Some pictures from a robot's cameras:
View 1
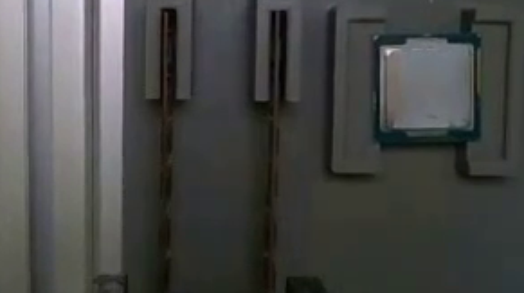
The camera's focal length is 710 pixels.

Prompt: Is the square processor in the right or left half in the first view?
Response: Right.

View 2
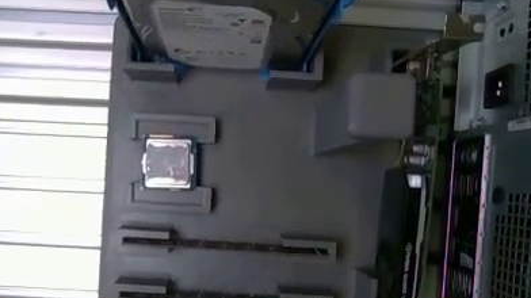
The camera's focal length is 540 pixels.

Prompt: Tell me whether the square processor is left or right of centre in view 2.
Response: Left.

